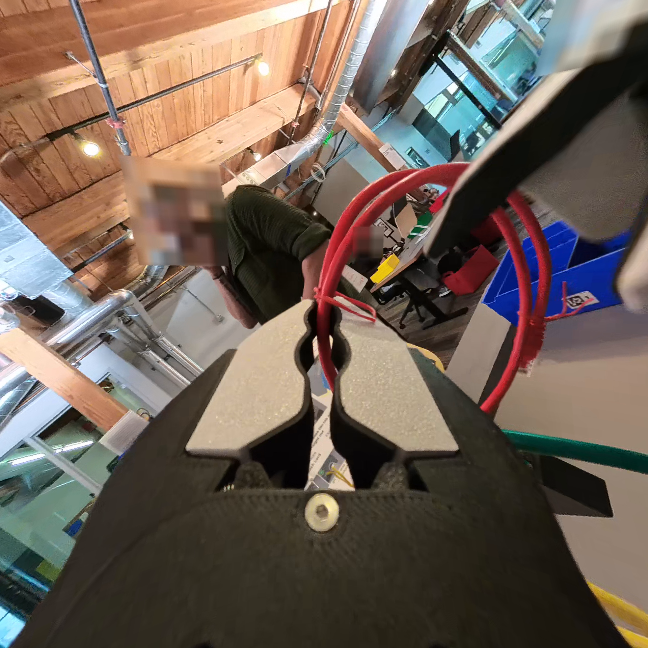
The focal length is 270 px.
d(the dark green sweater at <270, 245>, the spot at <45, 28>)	229.5 cm
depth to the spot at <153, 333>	374.1 cm
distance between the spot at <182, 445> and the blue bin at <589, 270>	59.6 cm
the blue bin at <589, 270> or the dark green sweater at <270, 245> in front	the blue bin
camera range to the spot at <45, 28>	159.8 cm
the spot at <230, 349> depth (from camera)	9.4 cm
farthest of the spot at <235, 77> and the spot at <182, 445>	the spot at <235, 77>
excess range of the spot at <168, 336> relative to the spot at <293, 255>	348.9 cm
